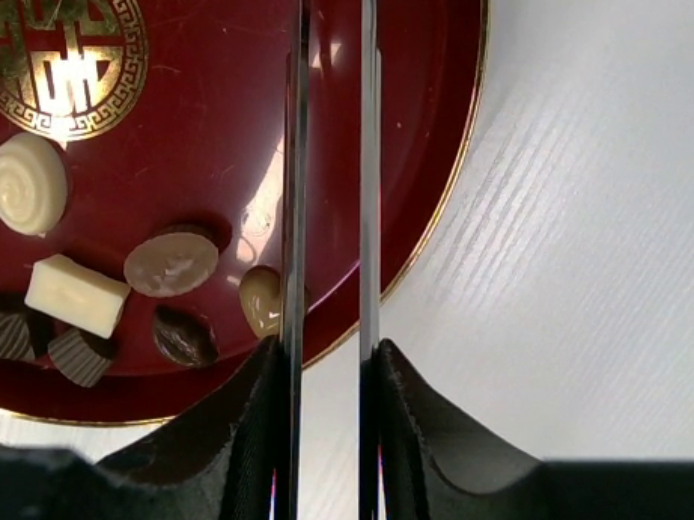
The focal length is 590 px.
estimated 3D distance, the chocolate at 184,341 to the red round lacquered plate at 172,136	8.3 cm
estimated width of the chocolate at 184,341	2.7 cm
